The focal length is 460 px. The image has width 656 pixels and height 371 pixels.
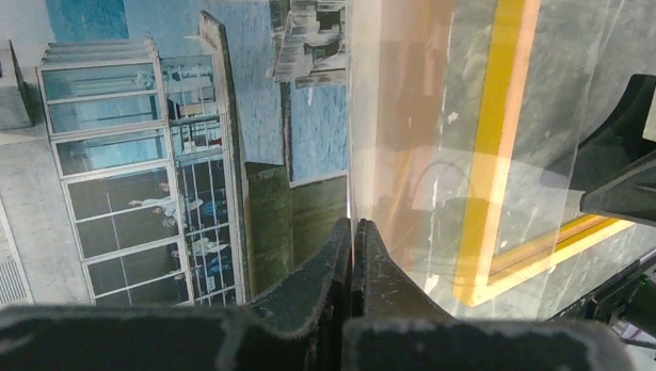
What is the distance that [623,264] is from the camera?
1.775ft

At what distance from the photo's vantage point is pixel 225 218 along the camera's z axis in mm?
218

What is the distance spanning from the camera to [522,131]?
0.324 m

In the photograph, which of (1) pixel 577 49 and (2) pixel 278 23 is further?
(1) pixel 577 49

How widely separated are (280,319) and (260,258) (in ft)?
0.544

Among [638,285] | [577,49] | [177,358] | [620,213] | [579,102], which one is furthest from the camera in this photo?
[638,285]

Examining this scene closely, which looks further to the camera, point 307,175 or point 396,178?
point 396,178

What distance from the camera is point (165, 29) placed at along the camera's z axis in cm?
17.4

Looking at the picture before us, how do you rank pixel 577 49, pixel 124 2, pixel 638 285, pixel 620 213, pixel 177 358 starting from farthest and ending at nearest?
1. pixel 638 285
2. pixel 577 49
3. pixel 620 213
4. pixel 124 2
5. pixel 177 358

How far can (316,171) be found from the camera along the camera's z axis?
0.235m

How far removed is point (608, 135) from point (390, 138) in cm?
20.7

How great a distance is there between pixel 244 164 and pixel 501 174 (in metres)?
0.174

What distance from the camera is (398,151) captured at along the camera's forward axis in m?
0.259

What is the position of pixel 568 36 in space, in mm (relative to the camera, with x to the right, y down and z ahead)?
(172, -107, 310)

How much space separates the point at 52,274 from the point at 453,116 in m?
0.219

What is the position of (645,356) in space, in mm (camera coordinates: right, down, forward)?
(561, 304, 760)

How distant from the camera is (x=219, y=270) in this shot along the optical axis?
0.227m

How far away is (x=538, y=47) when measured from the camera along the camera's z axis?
29.8cm

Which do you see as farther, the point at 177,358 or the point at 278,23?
the point at 278,23

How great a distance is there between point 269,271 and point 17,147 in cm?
12.2

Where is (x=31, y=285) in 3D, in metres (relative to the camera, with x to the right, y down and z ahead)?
(-0.111, 0.037, 0.186)

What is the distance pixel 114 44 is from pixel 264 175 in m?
0.082

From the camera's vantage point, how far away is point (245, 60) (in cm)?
19.4
